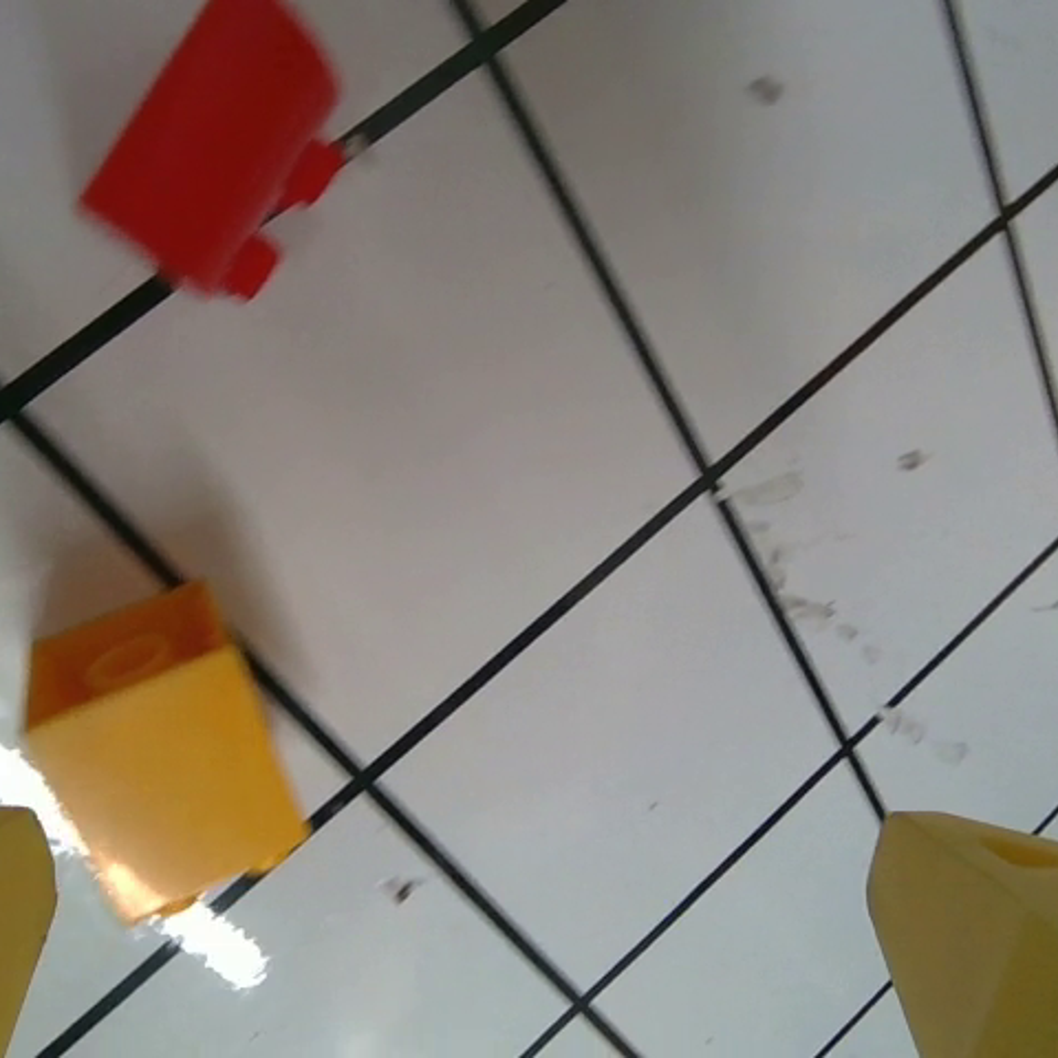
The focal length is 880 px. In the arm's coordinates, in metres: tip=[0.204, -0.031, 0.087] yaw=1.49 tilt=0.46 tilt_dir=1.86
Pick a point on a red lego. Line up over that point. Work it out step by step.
Red lego: pixel (214, 137)
Going straight down, the gripper lands at: (279, 601)
Error right in the image ≈ -0.014 m
Error up in the image ≈ 0.074 m
Image right, in the arm's axes = (cos(yaw), sin(yaw)) = (cos(1.49), sin(1.49)) = (0.081, 0.997)
Image up, in the arm's axes = (-sin(yaw), cos(yaw)) = (-0.997, 0.081)
Move = error right · image right + error up · image up = -0.014 · (0.081, 0.997) + 0.074 · (-0.997, 0.081) = (-0.075, -0.008) m
New position = tip + move = (0.204, -0.031) + (-0.075, -0.008) = (0.129, -0.039) m
Distance to move = √((-0.075)² + (-0.008)²) = 0.075 m
Already lined up (within 0.02 m)? 0.075 ≥ 0.02, so no
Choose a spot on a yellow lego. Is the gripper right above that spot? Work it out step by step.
Yellow lego: pixel (168, 752)
Going straight down, the gripper lands at: (279, 601)
Error right in the image ≈ -0.025 m
Error up in the image ≈ -0.009 m
Image right, in the arm's axes = (cos(yaw), sin(yaw)) = (cos(1.49), sin(1.49)) = (0.081, 0.997)
Image up, in the arm's axes = (-sin(yaw), cos(yaw)) = (-0.997, 0.081)
Move = error right · image right + error up · image up = -0.025 · (0.081, 0.997) + (-0.009) · (-0.997, 0.081) = (0.007, -0.026) m
New position = tip + move = (0.204, -0.031) + (0.007, -0.026) = (0.211, -0.057) m
Distance to move = √(0.007² + (-0.026)²) = 0.027 m
Lined up (within 0.02 m)? 0.027 ≥ 0.02, so no
